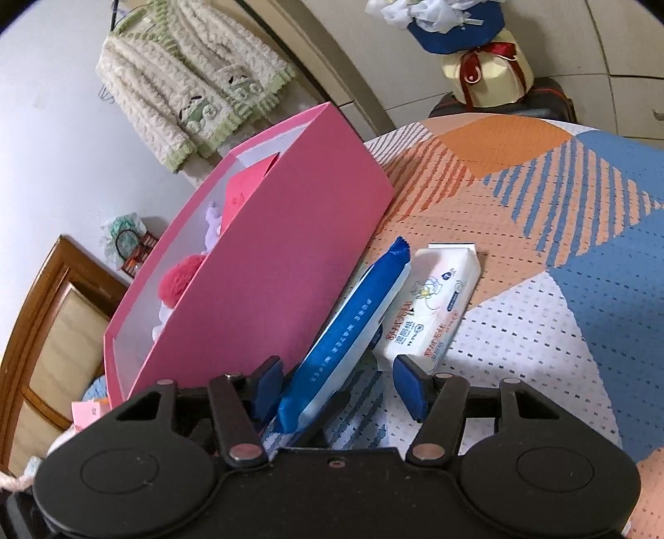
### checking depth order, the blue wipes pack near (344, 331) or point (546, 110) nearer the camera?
Pretty sure it's the blue wipes pack near (344, 331).

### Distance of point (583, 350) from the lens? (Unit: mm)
Its depth is about 122 mm.

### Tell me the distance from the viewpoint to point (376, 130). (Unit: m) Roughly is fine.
About 1.10 m from the camera.

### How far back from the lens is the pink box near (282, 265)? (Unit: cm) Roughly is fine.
The camera is 21 cm from the pink box near (282, 265).

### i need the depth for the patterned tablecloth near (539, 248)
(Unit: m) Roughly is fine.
I'd say 0.17 m.

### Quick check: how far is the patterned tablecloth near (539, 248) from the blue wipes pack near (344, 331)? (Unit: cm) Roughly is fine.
Estimated: 14 cm.

